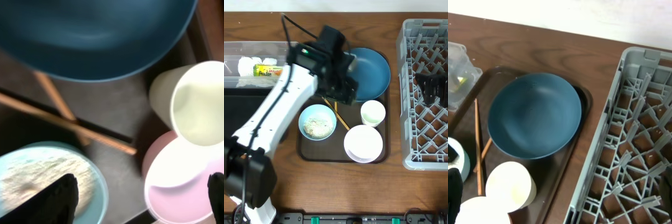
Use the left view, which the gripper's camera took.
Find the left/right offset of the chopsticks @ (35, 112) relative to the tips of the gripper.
Left 109 mm
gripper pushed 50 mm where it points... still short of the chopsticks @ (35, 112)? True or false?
True
